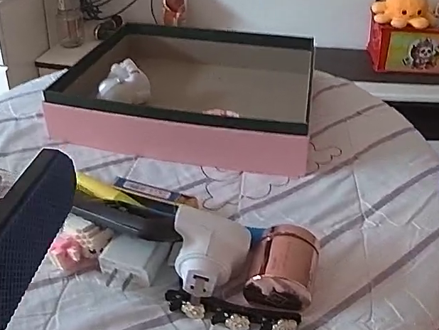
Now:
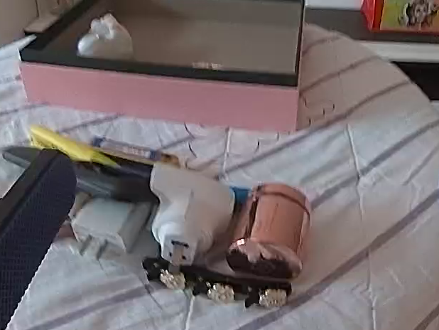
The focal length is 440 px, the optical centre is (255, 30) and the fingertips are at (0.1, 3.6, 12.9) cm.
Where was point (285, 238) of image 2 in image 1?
[296, 273]
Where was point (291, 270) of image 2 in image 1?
[301, 302]
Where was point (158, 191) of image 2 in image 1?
[182, 231]
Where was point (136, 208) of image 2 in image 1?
[159, 245]
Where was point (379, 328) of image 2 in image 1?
out of view
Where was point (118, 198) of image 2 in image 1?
[144, 236]
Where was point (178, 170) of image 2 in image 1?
[196, 210]
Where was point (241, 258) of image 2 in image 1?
[255, 291]
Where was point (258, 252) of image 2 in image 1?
[271, 287]
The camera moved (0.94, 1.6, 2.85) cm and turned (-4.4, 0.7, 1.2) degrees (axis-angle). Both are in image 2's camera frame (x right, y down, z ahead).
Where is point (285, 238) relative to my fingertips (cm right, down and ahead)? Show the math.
Same point in image 1: (296, 273)
Lens distortion: too large to triangulate
Depth ≈ 23.3 cm
Right of the camera ≈ 1.8 cm
Down from the camera ≈ 12.0 cm
From the fingertips = (right, down, depth) - fingertips = (1.8, 12.0, 23.3) - (0.1, 3.6, 12.9) = (1.7, 8.4, 10.4) cm
Between the fingers? no
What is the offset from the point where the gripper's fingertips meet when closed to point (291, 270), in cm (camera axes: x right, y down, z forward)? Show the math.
Same point in image 1: (301, 302)
Lens distortion: too large to triangulate
Depth ≈ 23.2 cm
Right of the camera ≈ 2.1 cm
Down from the camera ≈ 14.2 cm
From the fingertips = (right, down, depth) - fingertips = (2.1, 14.2, 23.2) - (0.1, 3.6, 12.9) = (2.0, 10.6, 10.3) cm
Between the fingers? no
